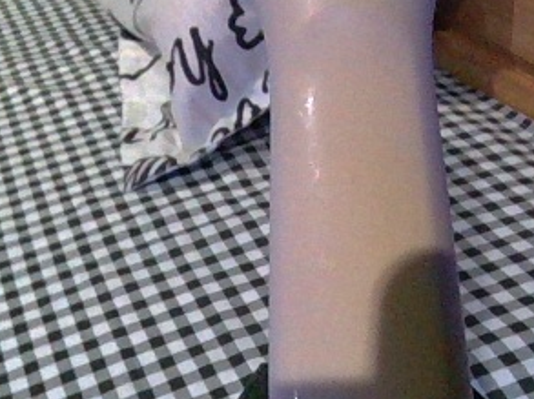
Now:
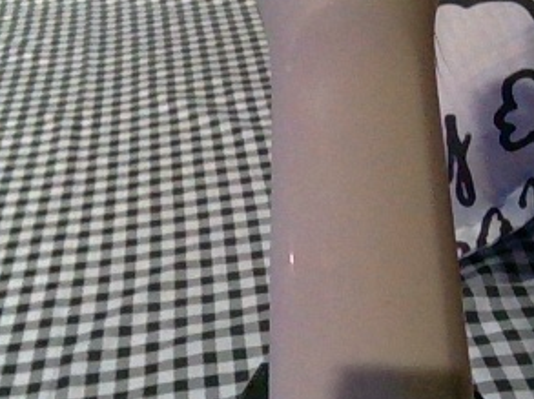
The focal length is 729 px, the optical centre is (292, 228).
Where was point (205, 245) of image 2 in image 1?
[7, 179]
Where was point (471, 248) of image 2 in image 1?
[230, 131]
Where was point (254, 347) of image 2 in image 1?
[62, 240]
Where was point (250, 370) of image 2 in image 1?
[61, 256]
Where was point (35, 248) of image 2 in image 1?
out of view
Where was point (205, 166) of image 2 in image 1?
out of view
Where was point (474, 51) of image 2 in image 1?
out of view
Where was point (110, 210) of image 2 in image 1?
out of view
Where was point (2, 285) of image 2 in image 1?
out of view
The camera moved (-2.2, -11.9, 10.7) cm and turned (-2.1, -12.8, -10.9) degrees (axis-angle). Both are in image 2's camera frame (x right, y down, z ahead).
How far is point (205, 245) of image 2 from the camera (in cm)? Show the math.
Match in image 1: (7, 179)
Lens distortion: small
Without the rotation = (7, 179) rotated by (2.1, 12.8, 10.9) degrees = (196, 120)
Parallax in y = 120 - 245 = -125 px
Pixels from centre = 120 - 228 = -108 px
Depth = (focal length * move down - pixels from centre * move ahead) / parallax = (729 * (-11.9) - (-108) * 10.7) / (-125) = (-8675.1 - (-1155.6)) / (-125) = -7519.5 / (-125) = 60.2 cm
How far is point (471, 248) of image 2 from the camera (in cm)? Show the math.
Match in image 1: (230, 131)
Lens distortion: small
Without the rotation = (230, 131) rotated by (2.1, 12.8, 10.9) degrees = (415, 108)
Parallax in y = 108 - 248 = -140 px
Pixels from centre = 108 - 228 = -120 px
Depth = (focal length * move down - pixels from centre * move ahead) / parallax = (729 * (-11.9) - (-120) * 10.7) / (-140) = (-8675.1 - (-1284)) / (-140) = -7391.1 / (-140) = 52.8 cm
